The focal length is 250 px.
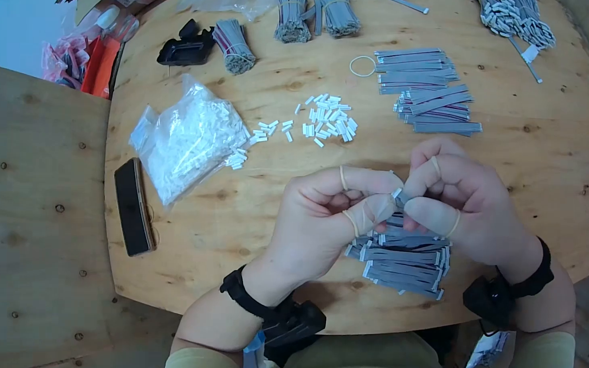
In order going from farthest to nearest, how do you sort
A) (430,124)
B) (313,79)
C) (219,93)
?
(219,93) → (313,79) → (430,124)

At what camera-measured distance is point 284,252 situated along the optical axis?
182 millimetres

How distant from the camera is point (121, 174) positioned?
1.220 ft

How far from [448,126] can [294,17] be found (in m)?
0.232

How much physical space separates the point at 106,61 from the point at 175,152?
0.467 metres

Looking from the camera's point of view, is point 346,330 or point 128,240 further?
point 128,240

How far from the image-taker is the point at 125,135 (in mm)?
391

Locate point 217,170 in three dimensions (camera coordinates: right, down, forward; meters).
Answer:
(-0.102, -0.019, 0.318)

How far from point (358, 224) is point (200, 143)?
0.223 meters

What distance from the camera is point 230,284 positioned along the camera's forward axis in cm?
21.0

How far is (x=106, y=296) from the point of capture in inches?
14.73

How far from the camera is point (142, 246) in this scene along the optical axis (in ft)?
1.111

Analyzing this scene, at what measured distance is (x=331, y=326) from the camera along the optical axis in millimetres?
271

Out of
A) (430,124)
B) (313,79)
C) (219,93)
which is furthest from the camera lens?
(219,93)

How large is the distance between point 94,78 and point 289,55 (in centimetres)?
58.1

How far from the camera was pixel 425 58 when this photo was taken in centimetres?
24.6

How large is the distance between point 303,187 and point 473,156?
0.207 m

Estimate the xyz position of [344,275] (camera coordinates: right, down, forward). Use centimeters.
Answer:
(5.9, 10.7, 27.1)

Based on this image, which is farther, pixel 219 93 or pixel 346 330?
pixel 219 93

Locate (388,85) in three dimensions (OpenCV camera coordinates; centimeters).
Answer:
(11.2, -11.7, 26.3)

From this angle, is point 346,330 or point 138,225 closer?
point 346,330

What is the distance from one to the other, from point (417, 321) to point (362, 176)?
21.4 centimetres

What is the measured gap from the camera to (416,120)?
24.8 centimetres
